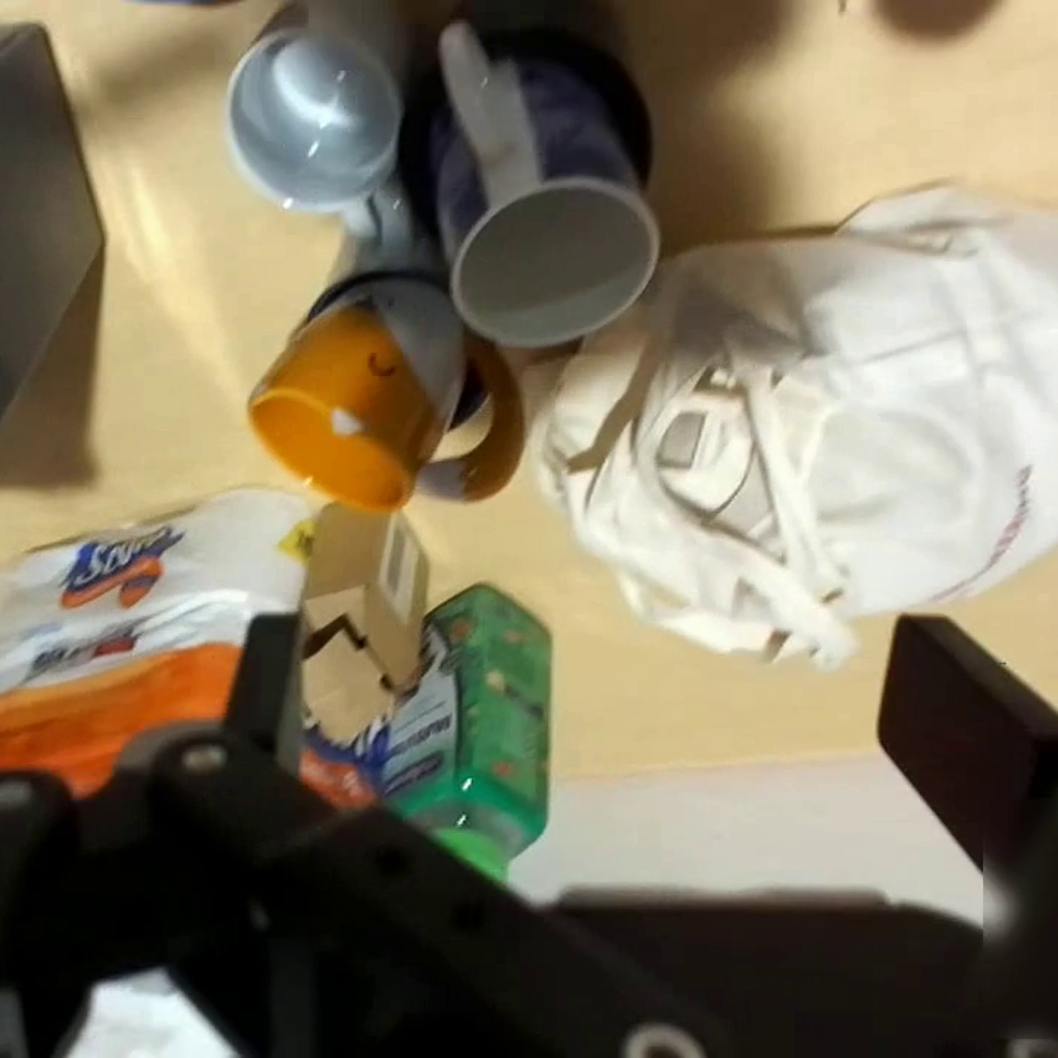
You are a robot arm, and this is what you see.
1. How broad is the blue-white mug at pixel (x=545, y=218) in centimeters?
7
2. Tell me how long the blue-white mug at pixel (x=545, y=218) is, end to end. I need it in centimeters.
11
